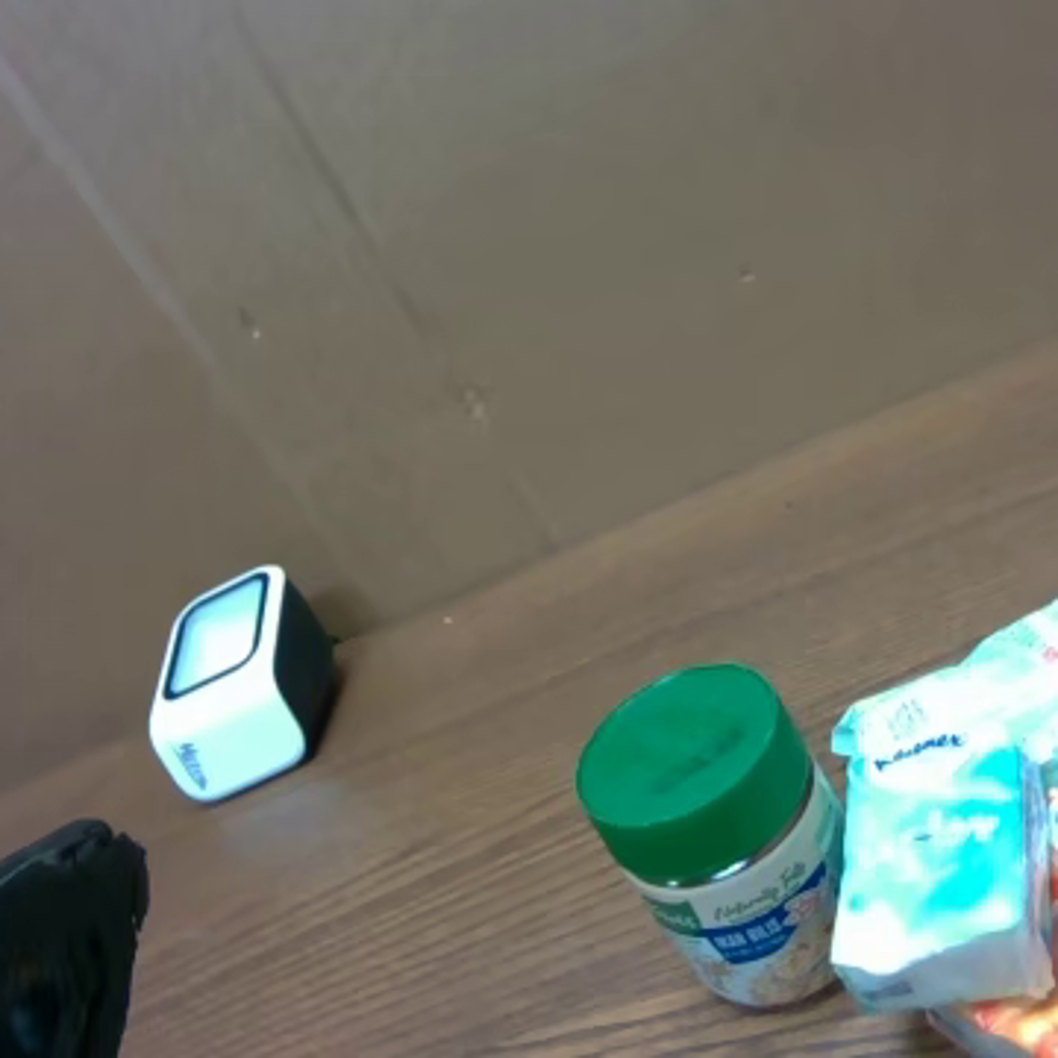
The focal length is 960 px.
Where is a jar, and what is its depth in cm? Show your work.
Position in the image: (703, 789)
Opposite edges: (643, 692), (823, 985)
Size in pixels = √((823 − 643)² + (985 − 692)²) = 344 px
Physical size ≈ 10.0 cm
Depth = focal length × physical size ÷ size in pixels = 960 × 10.0 ÷ 344 = 27.9 cm
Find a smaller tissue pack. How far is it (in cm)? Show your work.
Position in the image: (944, 909)
Opposite edges: (845, 873), (1045, 868)
Size in pixels = √((1045 − 845)² + (873 − 868)²) = 200 px
Physical size ≈ 4.9 cm
Depth = focal length × physical size ÷ size in pixels = 960 × 4.9 ÷ 200 = 23.5 cm
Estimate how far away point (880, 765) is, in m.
0.279
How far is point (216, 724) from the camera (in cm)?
55.6
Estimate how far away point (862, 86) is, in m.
0.528
